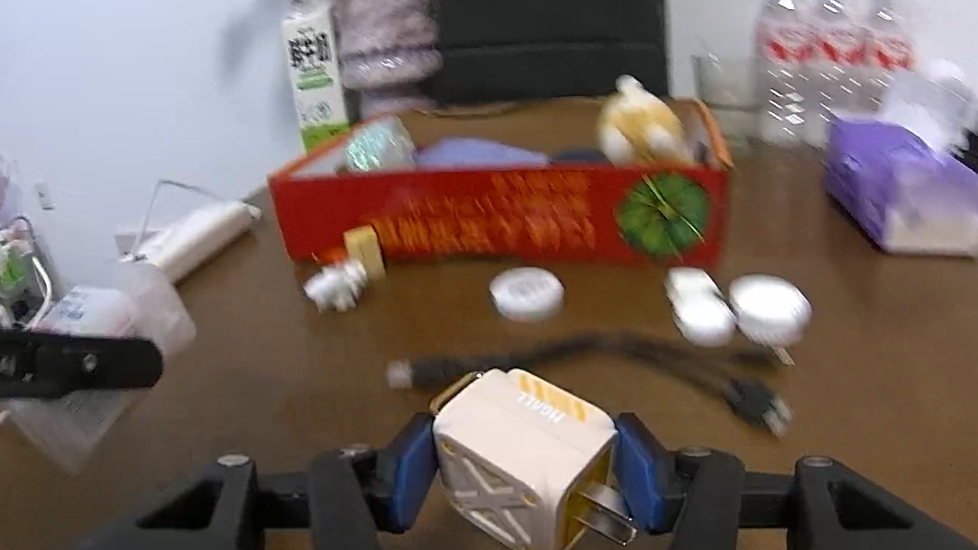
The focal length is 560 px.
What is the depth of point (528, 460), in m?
0.116
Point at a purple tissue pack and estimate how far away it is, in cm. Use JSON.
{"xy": [910, 197], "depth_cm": 31.9}
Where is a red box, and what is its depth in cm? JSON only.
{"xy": [639, 214], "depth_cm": 33.4}
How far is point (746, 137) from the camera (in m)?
0.549
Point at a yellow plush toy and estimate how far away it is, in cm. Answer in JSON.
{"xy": [639, 129], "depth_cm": 34.0}
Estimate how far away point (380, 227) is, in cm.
37.6
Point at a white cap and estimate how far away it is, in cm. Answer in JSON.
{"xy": [526, 291], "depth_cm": 32.1}
